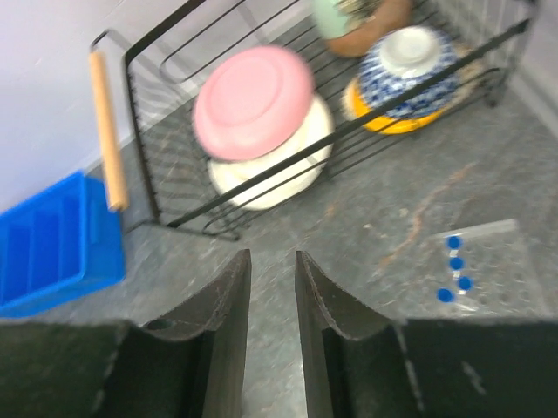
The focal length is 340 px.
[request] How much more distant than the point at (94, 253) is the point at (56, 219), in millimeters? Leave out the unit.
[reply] 148
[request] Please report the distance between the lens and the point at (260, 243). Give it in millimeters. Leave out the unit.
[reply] 503
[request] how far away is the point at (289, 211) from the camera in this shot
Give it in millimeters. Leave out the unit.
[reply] 497
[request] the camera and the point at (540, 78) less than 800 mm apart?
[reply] yep
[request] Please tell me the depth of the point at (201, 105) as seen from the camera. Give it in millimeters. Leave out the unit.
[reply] 520
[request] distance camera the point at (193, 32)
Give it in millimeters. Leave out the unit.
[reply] 550
